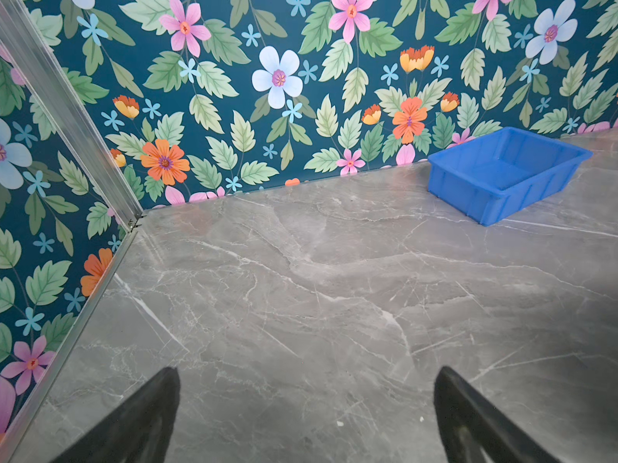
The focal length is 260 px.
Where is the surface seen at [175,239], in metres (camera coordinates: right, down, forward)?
(-0.237, 0.014, 0.461)

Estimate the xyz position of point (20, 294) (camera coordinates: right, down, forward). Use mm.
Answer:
(-360, 73, 322)

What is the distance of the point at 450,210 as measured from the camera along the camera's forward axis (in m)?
0.432

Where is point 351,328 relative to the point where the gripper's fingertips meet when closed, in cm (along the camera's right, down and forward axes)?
(4.9, 5.3, 20.2)

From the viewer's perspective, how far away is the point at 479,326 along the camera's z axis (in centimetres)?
27.8

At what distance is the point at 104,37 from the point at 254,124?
0.818 feet

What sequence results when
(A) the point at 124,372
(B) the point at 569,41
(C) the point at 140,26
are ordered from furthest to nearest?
(B) the point at 569,41 → (C) the point at 140,26 → (A) the point at 124,372

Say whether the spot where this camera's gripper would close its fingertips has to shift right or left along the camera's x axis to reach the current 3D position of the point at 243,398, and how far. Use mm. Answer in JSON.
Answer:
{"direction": "left", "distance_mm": 64}

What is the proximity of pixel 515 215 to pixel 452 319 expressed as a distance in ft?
0.760

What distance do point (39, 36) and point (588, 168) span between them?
36.96 inches

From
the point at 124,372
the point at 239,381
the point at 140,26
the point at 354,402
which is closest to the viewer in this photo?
the point at 354,402

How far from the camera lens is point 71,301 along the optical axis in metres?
0.384

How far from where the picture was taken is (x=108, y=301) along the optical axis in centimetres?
37.4

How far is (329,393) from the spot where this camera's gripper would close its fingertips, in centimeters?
18.2

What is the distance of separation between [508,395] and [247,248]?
357 millimetres

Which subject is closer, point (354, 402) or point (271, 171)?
point (354, 402)

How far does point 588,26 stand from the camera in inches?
18.72

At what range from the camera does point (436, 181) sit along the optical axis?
44.2 centimetres

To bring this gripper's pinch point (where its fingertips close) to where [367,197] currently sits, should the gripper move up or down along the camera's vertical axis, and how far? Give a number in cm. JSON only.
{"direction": "up", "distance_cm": 11.1}

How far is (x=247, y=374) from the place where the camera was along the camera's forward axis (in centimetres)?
27.1

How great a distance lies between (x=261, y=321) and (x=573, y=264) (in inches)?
15.73

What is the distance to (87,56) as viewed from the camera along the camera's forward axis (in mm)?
410

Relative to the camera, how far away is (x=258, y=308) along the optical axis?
0.331 metres

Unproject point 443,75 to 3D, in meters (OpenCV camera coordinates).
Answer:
(0.258, -0.281, 0.496)

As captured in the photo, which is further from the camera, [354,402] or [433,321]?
[433,321]

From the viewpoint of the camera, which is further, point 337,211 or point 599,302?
point 337,211

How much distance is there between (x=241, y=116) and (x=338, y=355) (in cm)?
42.5
